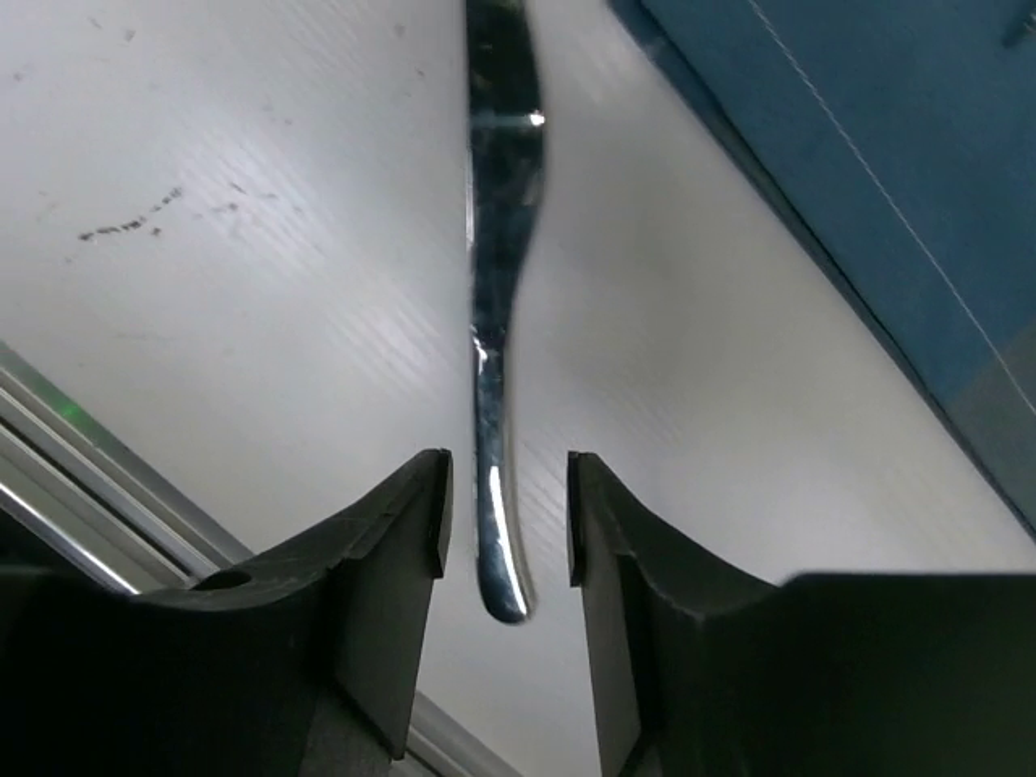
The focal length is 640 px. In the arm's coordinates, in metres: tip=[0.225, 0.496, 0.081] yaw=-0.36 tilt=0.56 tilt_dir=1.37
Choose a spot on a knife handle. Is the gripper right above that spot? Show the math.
Knife handle: pixel (492, 407)
Spot straight below the gripper: (534, 382)
Offset right in the picture ≈ -0.015 m
Offset up in the picture ≈ -0.010 m
Picture right, in the arm's axes = (cos(yaw), sin(yaw)) = (cos(-0.36), sin(-0.36)) = (0.936, -0.352)
Picture up, in the arm's axes = (-sin(yaw), cos(yaw)) = (0.352, 0.936)
Move = offset right * picture right + offset up * picture up = -0.015 * (0.936, -0.352) + (-0.010) * (0.352, 0.936) = (-0.018, -0.004) m
New position = tip + move = (0.225, 0.496) + (-0.018, -0.004) = (0.207, 0.492) m
Distance to move = sqrt((-0.018)^2 + (-0.004)^2) = 0.018 m
Lined up (within 0.02 m)? 0.018 < 0.02, so yes
